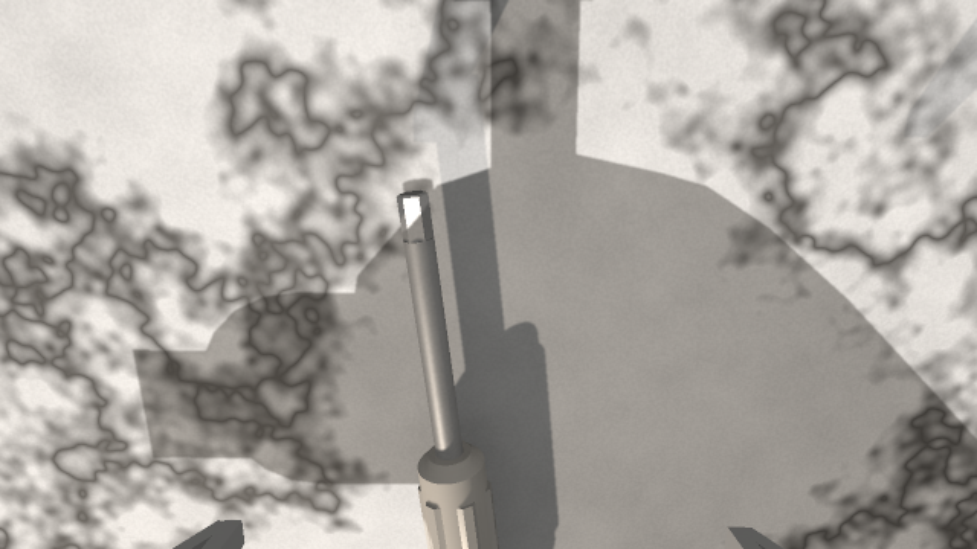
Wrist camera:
Prompt: what sideways move puts the gripper in line with the screwdriver near (451, 459)? (in centimeters)
Response: left: 0.8 centimeters

Prompt: Which one is the hand closer to, point (611, 31) or point (194, 346)?
Response: point (194, 346)

Prompt: How much should the hand move up or down, in its own frame, to line up with point (118, 420)? (in centimeters)
Response: up: 0.4 centimeters

